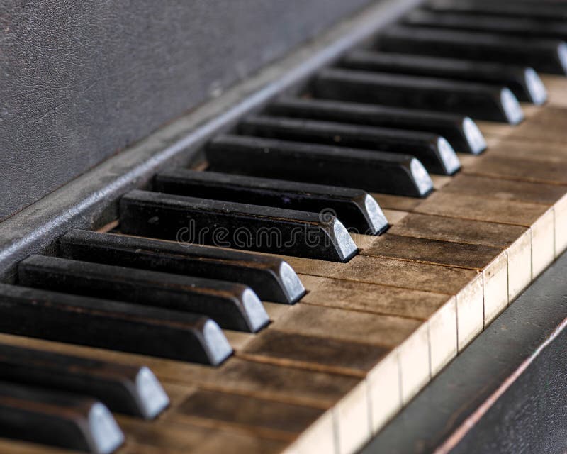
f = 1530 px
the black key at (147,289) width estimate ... 0.4 in
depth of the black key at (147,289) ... 18.2 in
